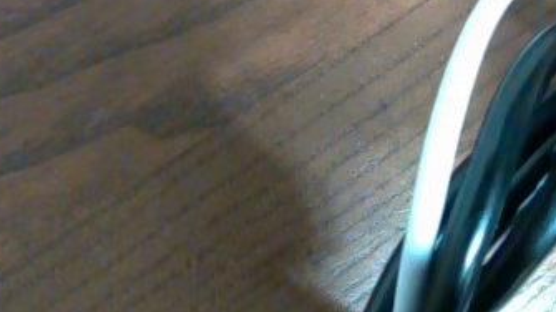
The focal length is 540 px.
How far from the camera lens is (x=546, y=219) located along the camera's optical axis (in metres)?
0.07

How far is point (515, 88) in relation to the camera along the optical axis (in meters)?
0.07

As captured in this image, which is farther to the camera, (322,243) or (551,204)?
(322,243)

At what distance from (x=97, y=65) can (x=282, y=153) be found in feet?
0.14

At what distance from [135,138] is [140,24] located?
0.03m

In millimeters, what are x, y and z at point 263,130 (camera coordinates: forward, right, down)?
(126, -3, -6)

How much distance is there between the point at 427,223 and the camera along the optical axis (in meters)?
0.08

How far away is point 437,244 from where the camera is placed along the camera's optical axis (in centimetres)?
7.4

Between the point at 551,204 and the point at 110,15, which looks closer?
the point at 551,204

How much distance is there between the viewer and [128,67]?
0.412 ft

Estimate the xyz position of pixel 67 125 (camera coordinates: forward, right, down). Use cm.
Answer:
(12.5, -4.4, -0.7)

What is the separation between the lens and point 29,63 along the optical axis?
12.5cm

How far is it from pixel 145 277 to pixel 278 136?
4.2 cm

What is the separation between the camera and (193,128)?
0.412ft

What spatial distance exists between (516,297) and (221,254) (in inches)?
2.86

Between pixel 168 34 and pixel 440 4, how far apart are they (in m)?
0.06

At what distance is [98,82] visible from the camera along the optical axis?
125mm

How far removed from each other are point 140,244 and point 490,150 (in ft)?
0.27

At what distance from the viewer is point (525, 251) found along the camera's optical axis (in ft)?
0.24

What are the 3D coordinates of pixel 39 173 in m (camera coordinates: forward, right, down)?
(0.125, -0.050, 0.004)
